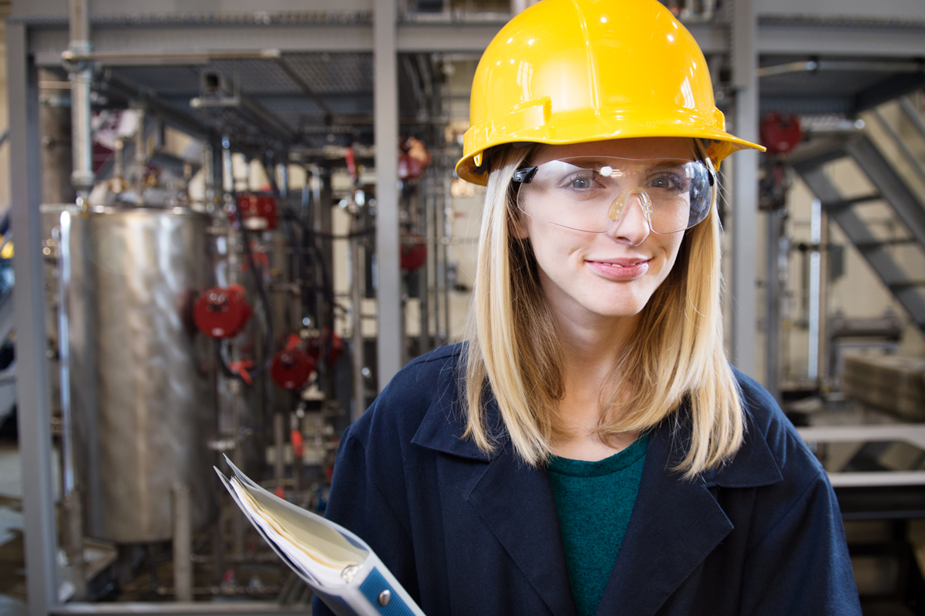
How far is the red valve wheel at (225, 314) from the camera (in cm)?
240.8
